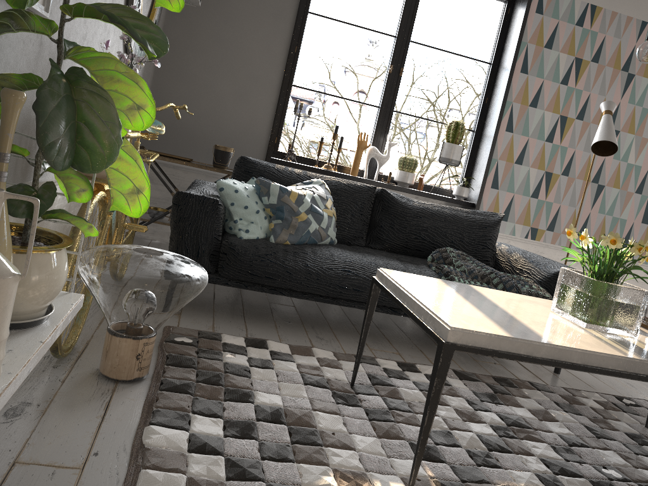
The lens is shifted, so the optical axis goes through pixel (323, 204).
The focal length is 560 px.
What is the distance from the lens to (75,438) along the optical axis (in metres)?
1.51

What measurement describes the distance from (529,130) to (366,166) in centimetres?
142

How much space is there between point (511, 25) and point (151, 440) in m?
4.34

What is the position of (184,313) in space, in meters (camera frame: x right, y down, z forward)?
(-0.67, 0.53, 2.71)

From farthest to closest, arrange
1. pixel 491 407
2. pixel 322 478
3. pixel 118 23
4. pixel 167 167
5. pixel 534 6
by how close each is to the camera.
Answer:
pixel 534 6 > pixel 167 167 > pixel 491 407 > pixel 322 478 > pixel 118 23

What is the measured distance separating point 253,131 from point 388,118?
3.80ft

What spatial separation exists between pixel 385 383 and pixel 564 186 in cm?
321

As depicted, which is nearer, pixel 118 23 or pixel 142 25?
pixel 118 23

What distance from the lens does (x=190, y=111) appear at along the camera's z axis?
4.18 metres

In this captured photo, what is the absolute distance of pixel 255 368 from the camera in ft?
7.21

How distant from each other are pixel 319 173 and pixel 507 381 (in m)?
2.45

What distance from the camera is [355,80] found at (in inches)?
1400

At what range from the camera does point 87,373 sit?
1.89 metres

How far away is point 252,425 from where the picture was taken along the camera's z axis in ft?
5.74

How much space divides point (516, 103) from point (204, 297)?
3.08 meters

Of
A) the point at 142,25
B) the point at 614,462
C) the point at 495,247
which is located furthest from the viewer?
the point at 495,247

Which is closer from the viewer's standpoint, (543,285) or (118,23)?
(118,23)

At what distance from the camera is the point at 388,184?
4529 mm

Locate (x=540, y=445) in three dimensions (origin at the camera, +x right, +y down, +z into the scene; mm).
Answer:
(809, 900, 2089)

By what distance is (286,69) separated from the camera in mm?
4247

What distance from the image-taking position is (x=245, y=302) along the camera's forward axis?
3117 mm

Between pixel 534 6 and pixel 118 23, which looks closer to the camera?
pixel 118 23

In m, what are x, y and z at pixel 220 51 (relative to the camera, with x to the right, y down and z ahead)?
(-0.77, -1.14, 4.17)
